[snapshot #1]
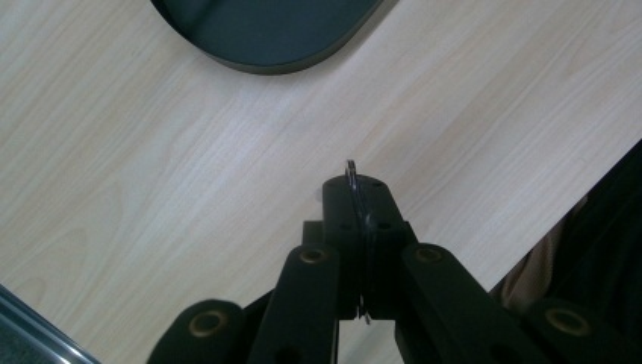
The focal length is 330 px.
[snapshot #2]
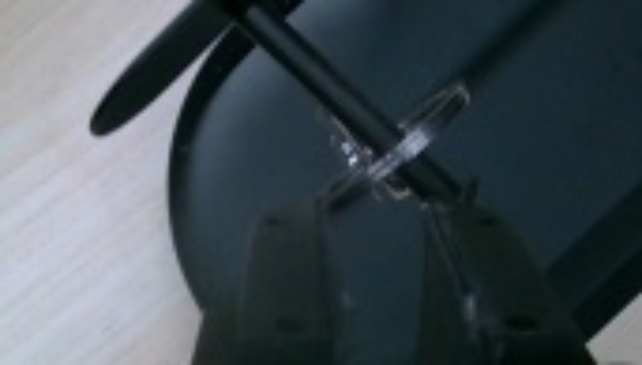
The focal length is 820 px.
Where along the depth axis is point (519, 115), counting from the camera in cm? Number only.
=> 29.4
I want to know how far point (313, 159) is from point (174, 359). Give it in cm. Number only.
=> 8.5
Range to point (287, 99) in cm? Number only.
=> 28.8
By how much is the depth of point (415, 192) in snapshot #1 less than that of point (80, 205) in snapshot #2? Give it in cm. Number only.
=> 4.9
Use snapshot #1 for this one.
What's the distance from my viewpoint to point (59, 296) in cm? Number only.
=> 23.9
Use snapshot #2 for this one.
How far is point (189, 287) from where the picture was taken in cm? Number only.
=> 27.4
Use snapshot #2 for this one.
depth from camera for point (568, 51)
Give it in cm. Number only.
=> 29.7
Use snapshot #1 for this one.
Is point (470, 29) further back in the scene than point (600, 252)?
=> no
